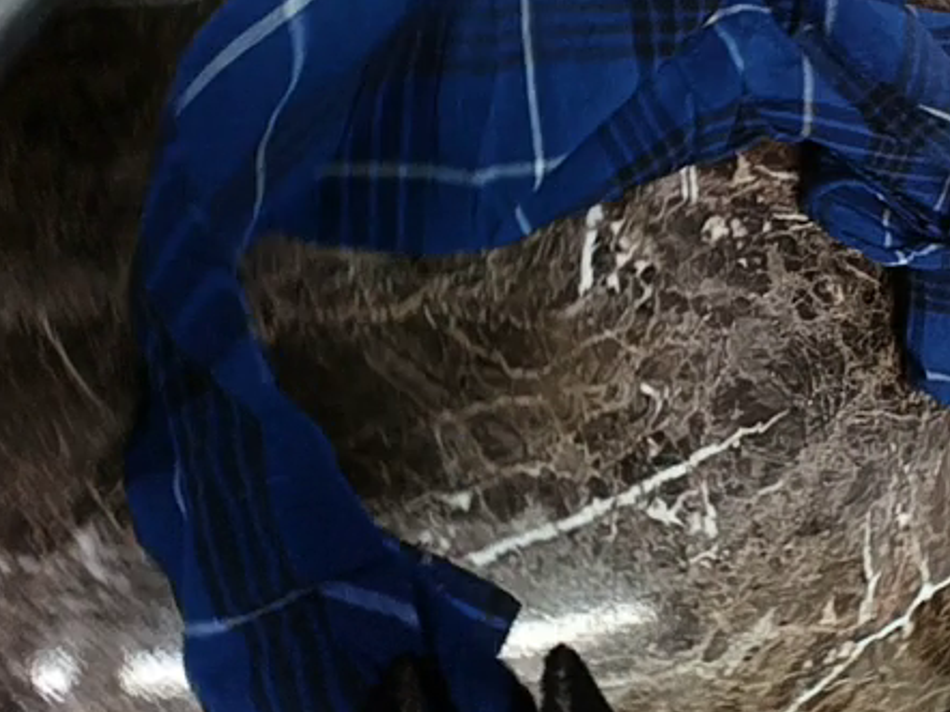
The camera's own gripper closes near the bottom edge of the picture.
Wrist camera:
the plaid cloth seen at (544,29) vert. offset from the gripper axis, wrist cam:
7 cm up
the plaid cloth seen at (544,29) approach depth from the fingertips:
20 cm
